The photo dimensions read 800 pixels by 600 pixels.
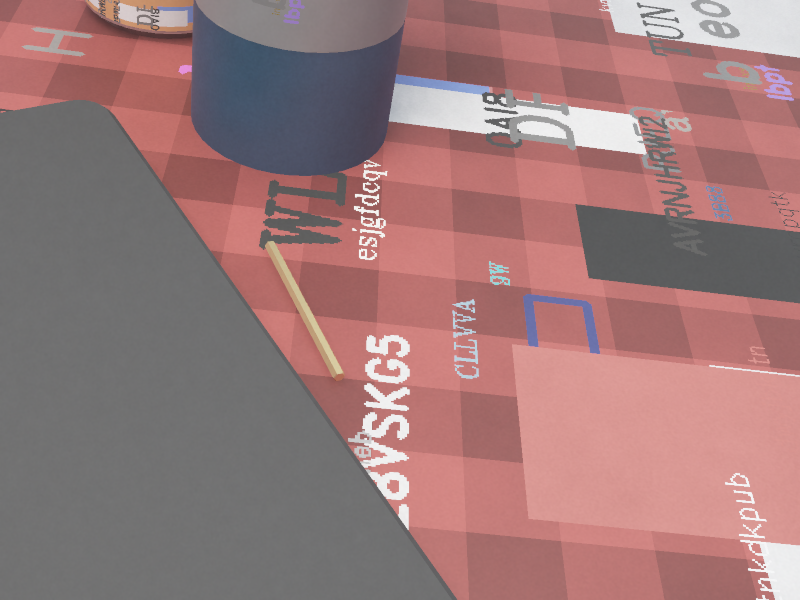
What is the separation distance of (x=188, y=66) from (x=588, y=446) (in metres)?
0.183

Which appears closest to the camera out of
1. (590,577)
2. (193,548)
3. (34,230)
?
(193,548)

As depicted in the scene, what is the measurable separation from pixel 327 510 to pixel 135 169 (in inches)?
4.66

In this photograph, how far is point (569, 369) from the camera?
27.5cm

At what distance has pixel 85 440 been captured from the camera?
0.727 feet

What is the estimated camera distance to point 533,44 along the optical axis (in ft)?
1.310

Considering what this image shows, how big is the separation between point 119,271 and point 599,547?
12.6cm

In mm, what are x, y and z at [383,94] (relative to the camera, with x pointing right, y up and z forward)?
(-5, 59, 319)

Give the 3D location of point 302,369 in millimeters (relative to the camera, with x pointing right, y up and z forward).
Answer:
(-23, -16, 262)

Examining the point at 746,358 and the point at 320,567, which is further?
the point at 746,358

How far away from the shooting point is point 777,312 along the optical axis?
30.4cm

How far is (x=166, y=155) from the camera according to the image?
31.7cm

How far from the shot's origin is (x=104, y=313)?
24.9 centimetres

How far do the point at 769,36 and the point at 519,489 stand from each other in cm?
26.5

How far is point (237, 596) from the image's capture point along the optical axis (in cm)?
20.0

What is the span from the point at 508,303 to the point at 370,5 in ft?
0.282

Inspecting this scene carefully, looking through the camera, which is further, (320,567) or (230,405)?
(230,405)

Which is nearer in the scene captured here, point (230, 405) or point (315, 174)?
point (230, 405)

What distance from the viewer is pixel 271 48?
292 millimetres

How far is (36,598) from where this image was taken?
19.4cm

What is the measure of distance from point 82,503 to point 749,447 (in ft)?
0.502

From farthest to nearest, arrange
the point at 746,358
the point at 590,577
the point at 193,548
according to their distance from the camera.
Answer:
the point at 746,358
the point at 590,577
the point at 193,548

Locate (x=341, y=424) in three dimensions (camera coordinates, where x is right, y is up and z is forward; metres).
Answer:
(-0.013, -0.028, 0.251)
